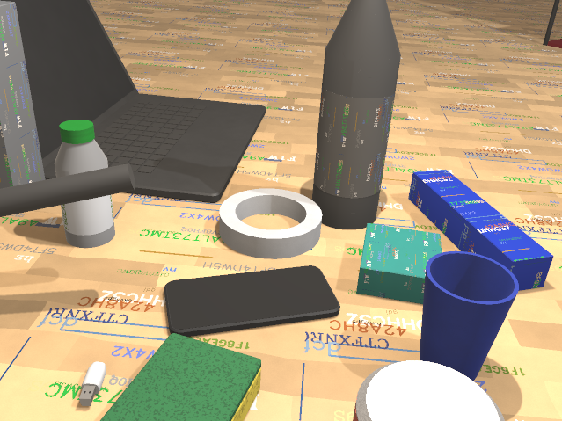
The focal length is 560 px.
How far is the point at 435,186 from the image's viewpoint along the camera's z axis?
640 millimetres

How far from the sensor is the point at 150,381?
0.374m

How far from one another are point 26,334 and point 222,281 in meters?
0.165

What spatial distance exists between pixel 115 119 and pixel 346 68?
43.9 centimetres

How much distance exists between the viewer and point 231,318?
46.5cm

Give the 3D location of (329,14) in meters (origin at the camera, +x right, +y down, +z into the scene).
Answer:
(0.158, -0.640, 1.822)

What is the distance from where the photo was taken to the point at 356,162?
0.578 m

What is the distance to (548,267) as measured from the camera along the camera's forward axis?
529mm

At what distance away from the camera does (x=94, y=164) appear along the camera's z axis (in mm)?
527

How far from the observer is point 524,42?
1590 millimetres

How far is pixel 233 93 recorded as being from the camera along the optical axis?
3.374 feet

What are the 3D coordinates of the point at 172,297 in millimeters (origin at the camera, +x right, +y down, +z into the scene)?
(-94, 75, 486)

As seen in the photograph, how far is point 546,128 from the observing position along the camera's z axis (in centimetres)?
94.9

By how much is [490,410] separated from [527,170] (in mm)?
615

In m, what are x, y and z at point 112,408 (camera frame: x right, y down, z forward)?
(-0.106, 0.124, 0.353)
